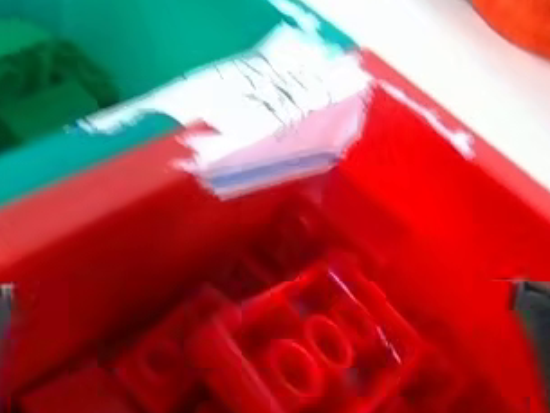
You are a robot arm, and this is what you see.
Seen from the camera, the spot at (457,201) lies at a depth of 7.3 inches.
Going straight from the spot at (154,368) to the spot at (110,165) covers 1.9 inches.
Of the spot at (154,368) and the spot at (442,184), the more distant from the viewpoint is the spot at (442,184).
In this image, the depth of the spot at (392,321) is roughly 6.9 inches.
The picture puts the spot at (321,127) at a depth of 7.0 inches.
